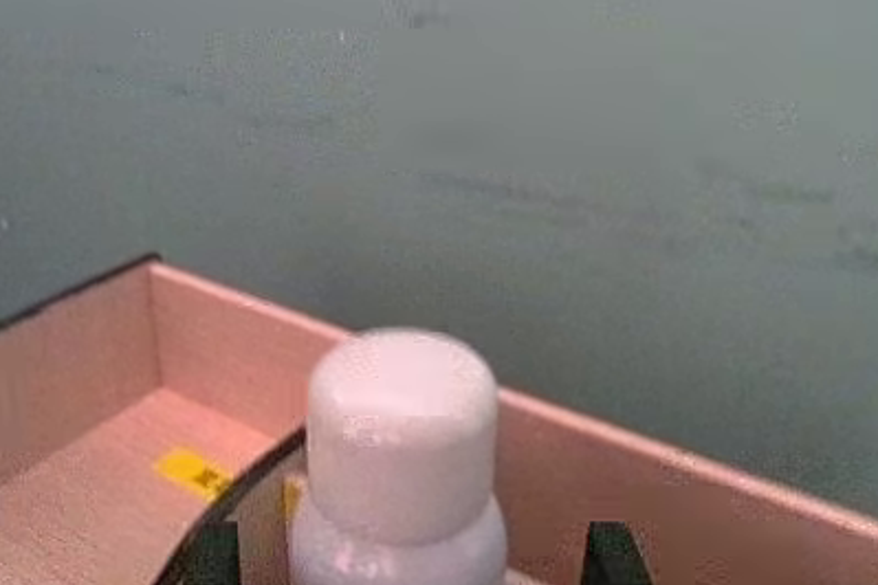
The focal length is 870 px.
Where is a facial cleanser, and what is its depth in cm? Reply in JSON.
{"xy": [397, 550], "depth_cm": 15.6}
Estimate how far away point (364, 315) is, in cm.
38.2
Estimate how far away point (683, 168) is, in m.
0.283
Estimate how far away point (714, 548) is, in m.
0.224
